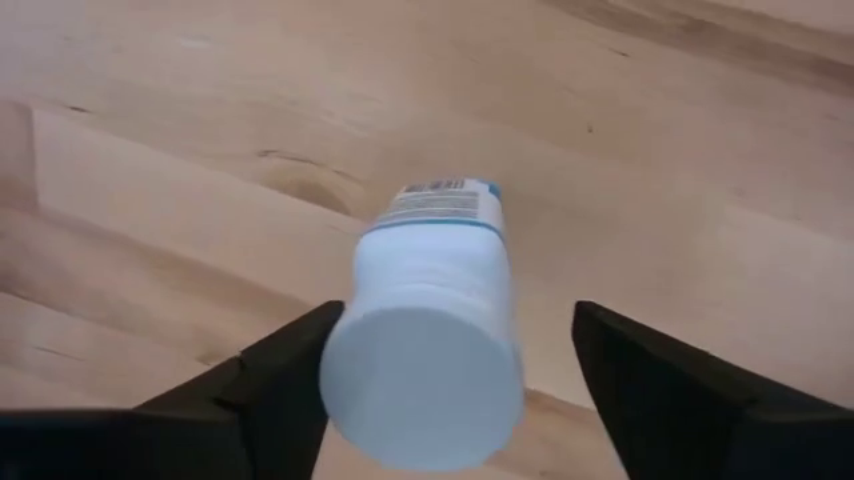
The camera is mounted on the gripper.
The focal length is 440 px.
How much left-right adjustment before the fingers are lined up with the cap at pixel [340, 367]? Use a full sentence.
Centering the tool tip on the cap at pixel [340, 367] calls for a sideways translation of 0.026 metres to the left.

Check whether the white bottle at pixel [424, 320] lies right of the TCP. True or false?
false

